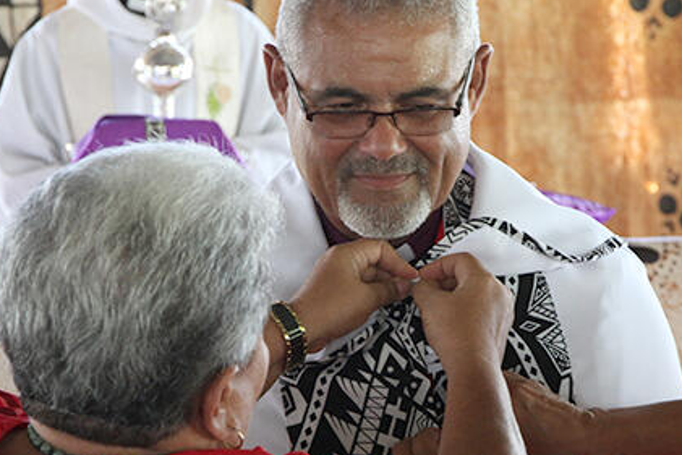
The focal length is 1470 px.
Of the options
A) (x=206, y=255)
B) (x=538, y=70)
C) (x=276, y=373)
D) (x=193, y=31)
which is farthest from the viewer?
(x=538, y=70)

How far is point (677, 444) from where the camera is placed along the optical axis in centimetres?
192

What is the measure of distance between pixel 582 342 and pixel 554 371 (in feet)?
0.20

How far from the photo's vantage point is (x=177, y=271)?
60.7 inches

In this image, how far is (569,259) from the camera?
215 centimetres

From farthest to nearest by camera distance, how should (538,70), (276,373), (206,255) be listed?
(538,70)
(276,373)
(206,255)

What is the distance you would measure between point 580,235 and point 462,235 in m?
0.19

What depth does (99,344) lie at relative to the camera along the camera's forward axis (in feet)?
5.10

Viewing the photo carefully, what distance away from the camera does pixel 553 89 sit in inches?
292

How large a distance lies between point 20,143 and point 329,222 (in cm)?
323

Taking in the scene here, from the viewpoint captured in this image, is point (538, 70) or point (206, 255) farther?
point (538, 70)

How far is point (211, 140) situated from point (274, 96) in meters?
1.56

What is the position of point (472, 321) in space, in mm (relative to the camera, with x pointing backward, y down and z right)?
(-1896, 122, 170)

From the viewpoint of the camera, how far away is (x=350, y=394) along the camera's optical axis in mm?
2071

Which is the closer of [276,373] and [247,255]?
[247,255]

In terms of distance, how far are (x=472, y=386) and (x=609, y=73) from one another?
19.1 ft

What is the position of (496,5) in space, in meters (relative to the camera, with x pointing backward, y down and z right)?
(-7.40, -1.12, 0.78)

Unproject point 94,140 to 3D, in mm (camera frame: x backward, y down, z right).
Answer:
(-3788, -223, -629)

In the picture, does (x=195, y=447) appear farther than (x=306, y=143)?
No

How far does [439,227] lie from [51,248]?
814 millimetres

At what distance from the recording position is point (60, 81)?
5.39 metres

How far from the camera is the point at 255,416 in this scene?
2.14 metres

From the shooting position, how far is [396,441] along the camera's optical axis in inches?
80.5
